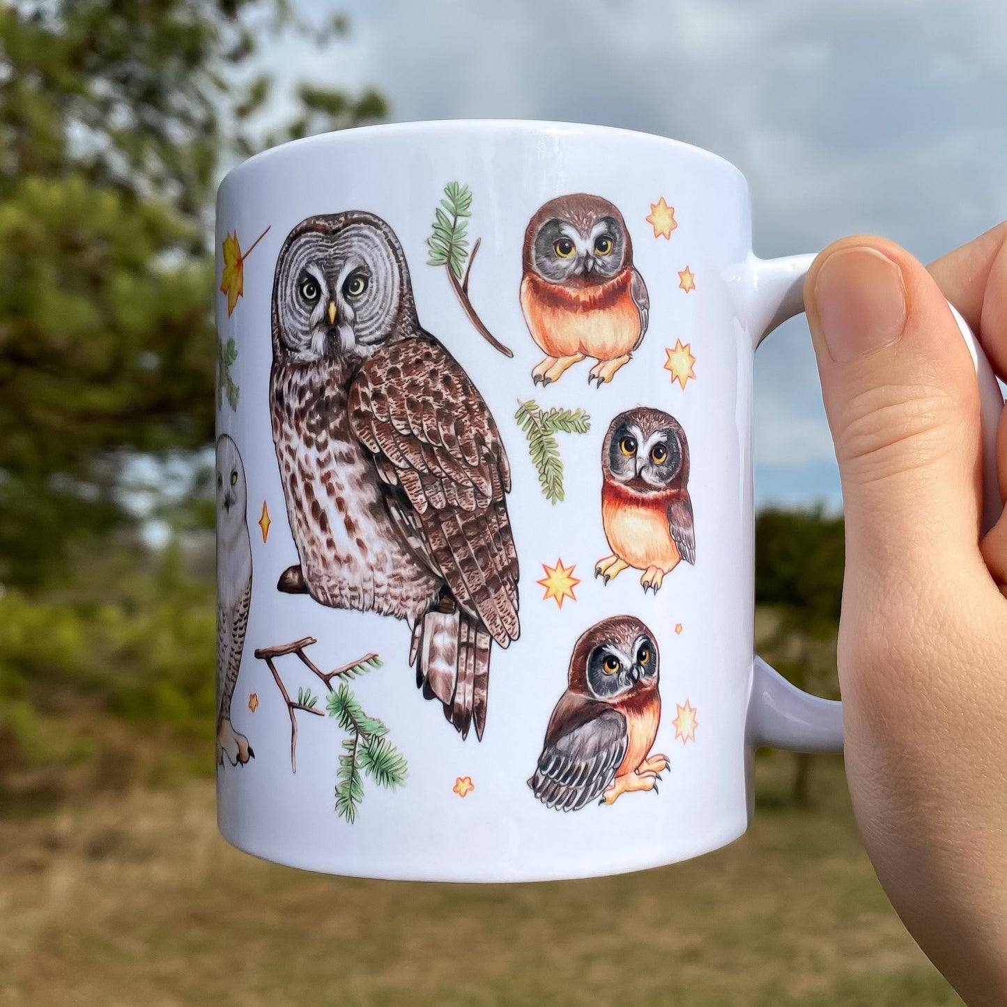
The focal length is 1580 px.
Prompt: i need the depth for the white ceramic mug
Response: about 19.7 centimetres

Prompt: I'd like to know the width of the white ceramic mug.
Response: about 9.6 centimetres

